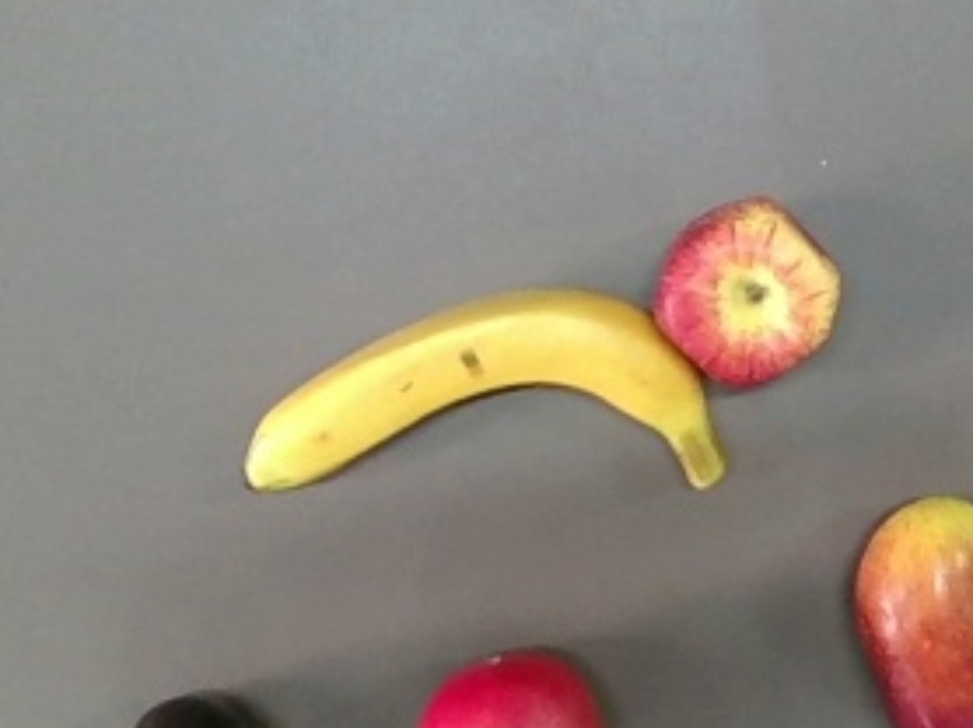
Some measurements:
Q1. The apple @ [747, 285] less wide than 11 centimetres? Reply YES or NO.
A1. YES

Q2. How much distance separates the camera from the banana @ [523, 337]? A rough figure will do.
A2. 52 centimetres

Q3. Guess how far the apple @ [747, 285] is from the lens. A rough figure will do.
A3. 49 centimetres

